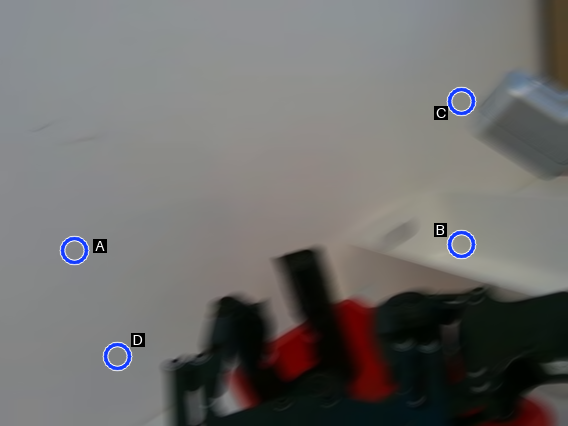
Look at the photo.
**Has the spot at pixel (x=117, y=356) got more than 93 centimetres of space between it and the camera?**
no

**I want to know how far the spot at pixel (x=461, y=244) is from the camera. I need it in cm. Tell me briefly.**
About 56.5 centimetres.

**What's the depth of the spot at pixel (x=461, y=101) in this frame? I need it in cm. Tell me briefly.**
The spot at pixel (x=461, y=101) sits about 63.7 centimetres away.

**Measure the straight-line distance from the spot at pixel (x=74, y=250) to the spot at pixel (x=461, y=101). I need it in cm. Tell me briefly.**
65.7 centimetres or so.

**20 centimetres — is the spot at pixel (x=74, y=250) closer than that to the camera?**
no

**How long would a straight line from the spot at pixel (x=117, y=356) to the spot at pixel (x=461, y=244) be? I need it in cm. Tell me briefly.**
It's about 52.5 centimetres.

